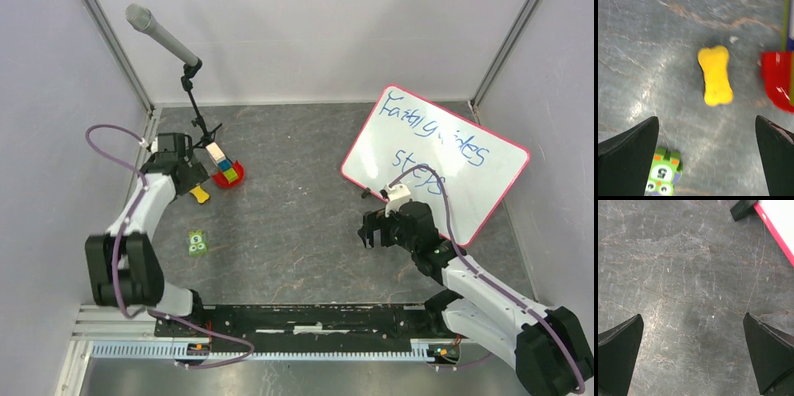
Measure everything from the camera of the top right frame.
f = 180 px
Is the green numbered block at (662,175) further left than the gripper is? Yes
